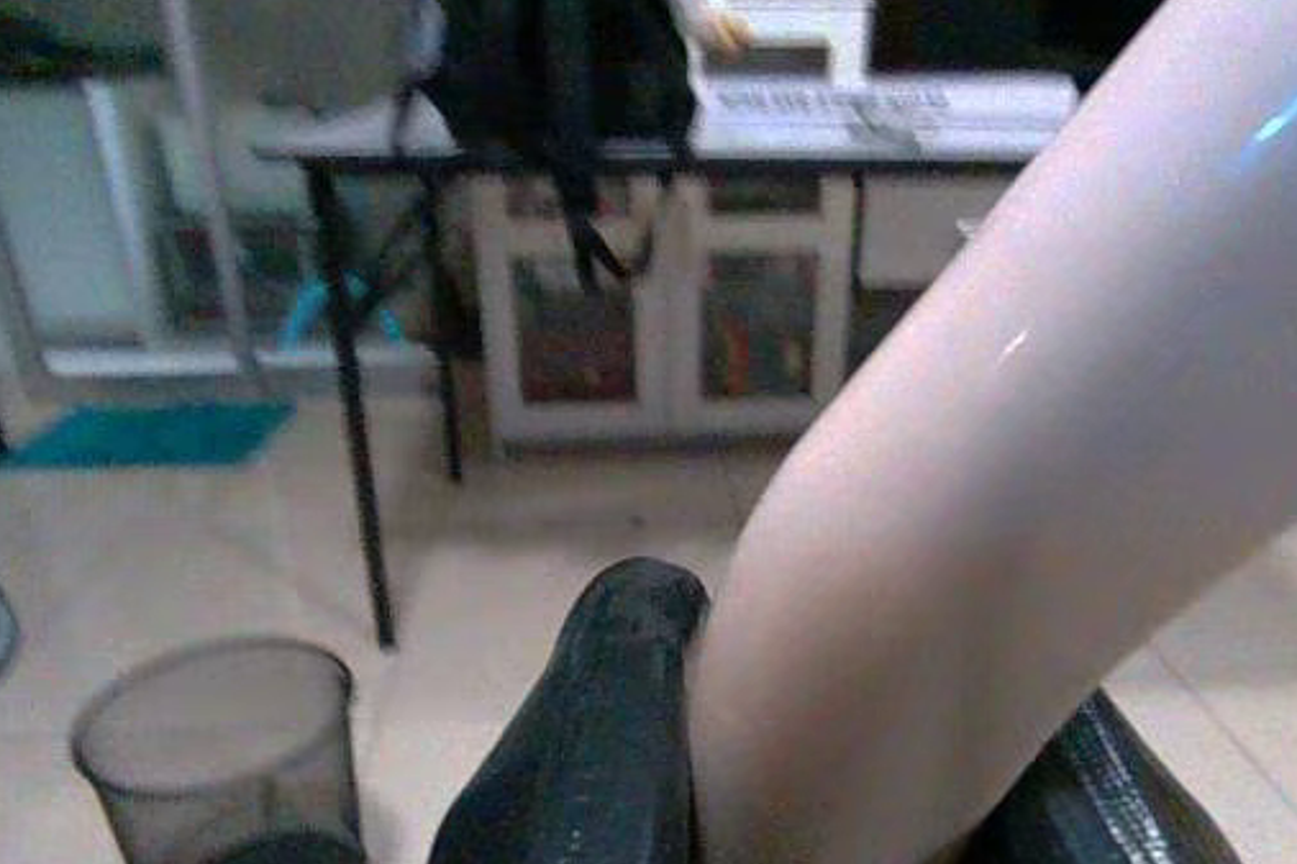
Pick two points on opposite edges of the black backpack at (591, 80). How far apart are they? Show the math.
Physical size ≈ 25.9 cm
Edge pixels: (432, 101), (686, 68)
Size in pixels = √((686 − 432)² + (101 − 68)²) = 256 px
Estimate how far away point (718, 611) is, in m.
0.07
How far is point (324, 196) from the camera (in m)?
1.08
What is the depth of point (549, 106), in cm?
99.0
